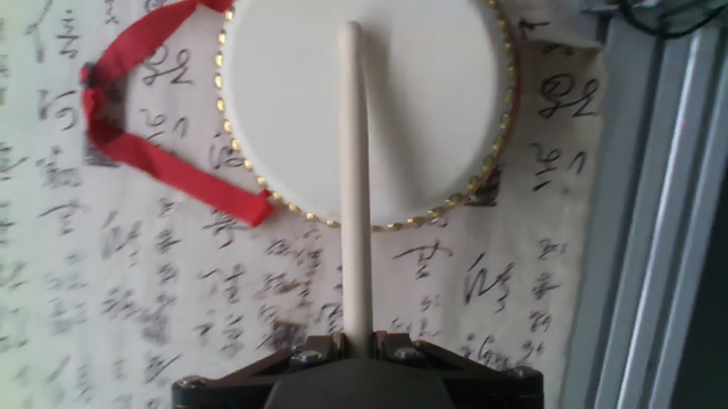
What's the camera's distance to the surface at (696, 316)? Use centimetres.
Roughly 42.1 centimetres.
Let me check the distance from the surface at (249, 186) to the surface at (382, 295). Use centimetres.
I'd say 13.8 centimetres.
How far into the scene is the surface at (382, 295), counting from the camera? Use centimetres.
It's about 41.3 centimetres away.
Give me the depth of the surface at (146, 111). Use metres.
Its depth is about 0.412 metres.
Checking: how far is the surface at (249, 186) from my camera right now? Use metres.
The depth is 0.411 metres.
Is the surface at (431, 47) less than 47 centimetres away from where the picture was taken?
Yes
